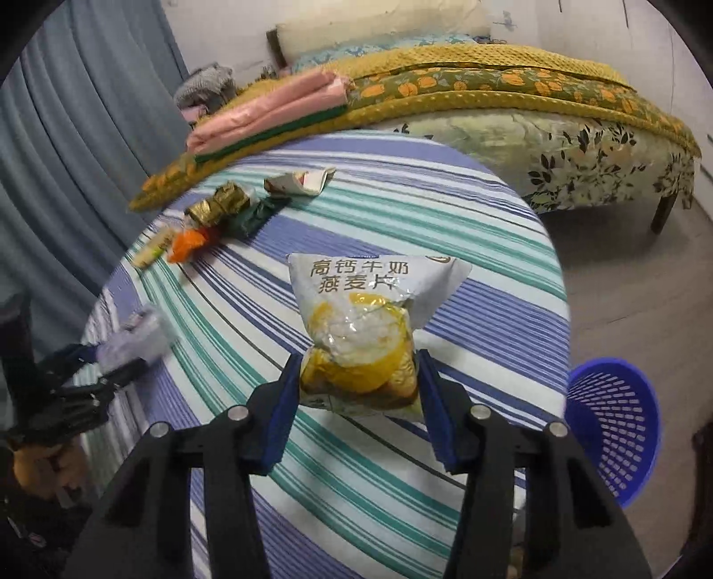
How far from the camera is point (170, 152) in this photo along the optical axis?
1.283 m

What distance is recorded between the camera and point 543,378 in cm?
13.3

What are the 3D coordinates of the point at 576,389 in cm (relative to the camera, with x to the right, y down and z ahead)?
(39.9, 17.0, 35.1)

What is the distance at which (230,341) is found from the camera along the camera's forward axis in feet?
0.693

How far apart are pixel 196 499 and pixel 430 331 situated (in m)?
0.212

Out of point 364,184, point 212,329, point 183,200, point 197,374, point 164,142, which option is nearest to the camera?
point 197,374

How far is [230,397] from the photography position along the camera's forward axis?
18.0 centimetres

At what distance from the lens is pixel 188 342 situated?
0.223 meters

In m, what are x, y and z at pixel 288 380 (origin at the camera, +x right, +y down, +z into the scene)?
(-0.026, 0.033, 0.100)

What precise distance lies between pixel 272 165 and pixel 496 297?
400 mm

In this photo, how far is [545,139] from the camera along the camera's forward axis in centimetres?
39.8

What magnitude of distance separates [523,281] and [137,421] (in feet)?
1.190

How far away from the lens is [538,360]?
14.1 cm

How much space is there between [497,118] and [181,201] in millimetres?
659

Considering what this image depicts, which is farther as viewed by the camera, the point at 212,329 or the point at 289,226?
the point at 289,226

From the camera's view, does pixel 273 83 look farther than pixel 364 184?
Yes

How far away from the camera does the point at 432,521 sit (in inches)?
4.14

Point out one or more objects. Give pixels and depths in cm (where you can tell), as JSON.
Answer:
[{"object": "grey curtain", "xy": [89, 112]}, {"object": "yellow blanket", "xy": [490, 76]}, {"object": "blue plastic basket", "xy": [610, 419]}, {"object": "gold wrapper", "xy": [219, 205], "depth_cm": 28.2}, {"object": "white crumpled wrapper", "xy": [298, 182]}]
